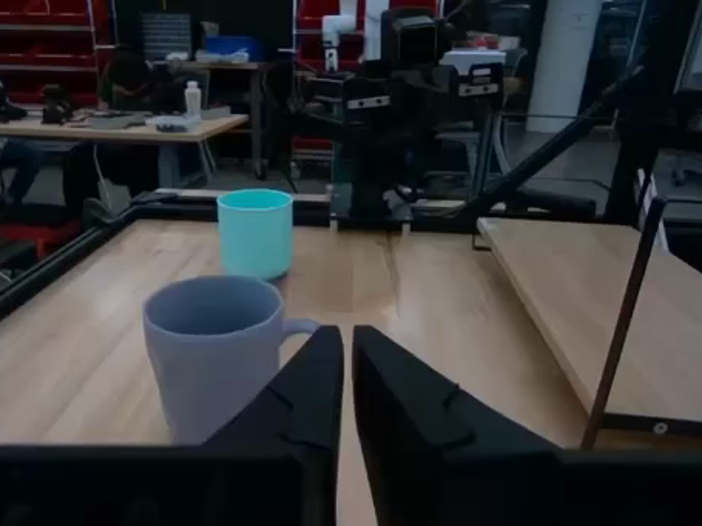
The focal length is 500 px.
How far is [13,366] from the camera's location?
39.2 cm

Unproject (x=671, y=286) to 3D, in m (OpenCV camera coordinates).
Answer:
(0.318, 0.023, 0.521)

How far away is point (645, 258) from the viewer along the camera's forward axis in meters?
0.238

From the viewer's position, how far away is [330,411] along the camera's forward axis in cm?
6.8

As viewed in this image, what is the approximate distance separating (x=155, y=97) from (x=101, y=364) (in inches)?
81.45

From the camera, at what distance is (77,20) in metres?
3.323

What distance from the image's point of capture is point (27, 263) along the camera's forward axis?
90.00 inches

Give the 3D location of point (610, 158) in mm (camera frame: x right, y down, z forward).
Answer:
(391, -159, 791)

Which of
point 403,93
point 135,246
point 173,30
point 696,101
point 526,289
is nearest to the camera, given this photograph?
point 526,289

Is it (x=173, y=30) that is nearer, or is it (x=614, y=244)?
(x=614, y=244)

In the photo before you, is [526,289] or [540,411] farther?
[526,289]

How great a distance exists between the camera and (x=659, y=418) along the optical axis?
0.318 m

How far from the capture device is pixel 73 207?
7.878ft

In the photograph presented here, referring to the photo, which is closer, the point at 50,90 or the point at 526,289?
the point at 526,289

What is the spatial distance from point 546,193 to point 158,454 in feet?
2.791

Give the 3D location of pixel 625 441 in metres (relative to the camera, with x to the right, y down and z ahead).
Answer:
(0.172, 0.113, 0.326)

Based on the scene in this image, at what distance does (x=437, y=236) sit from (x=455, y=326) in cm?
25.7

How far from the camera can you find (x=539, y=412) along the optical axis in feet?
1.249

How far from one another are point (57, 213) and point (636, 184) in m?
2.564

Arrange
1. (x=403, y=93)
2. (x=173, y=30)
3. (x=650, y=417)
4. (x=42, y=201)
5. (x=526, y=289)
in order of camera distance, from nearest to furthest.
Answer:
(x=650, y=417) < (x=526, y=289) < (x=403, y=93) < (x=42, y=201) < (x=173, y=30)

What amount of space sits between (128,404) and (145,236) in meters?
0.381

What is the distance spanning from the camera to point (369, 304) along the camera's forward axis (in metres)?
0.519

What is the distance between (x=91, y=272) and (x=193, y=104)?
5.736 ft
